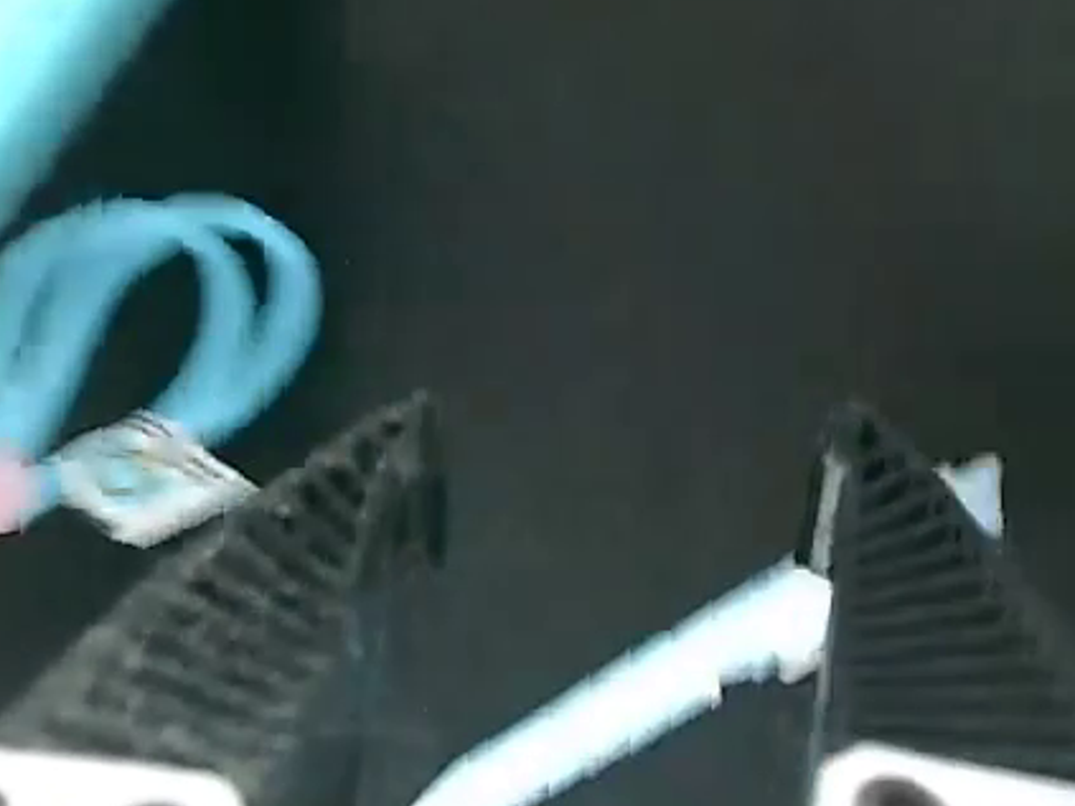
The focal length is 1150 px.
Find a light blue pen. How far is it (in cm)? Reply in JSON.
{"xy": [651, 697], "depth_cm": 24.5}
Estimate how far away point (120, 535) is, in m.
0.24
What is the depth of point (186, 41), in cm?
25.2
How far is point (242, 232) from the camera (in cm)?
24.8
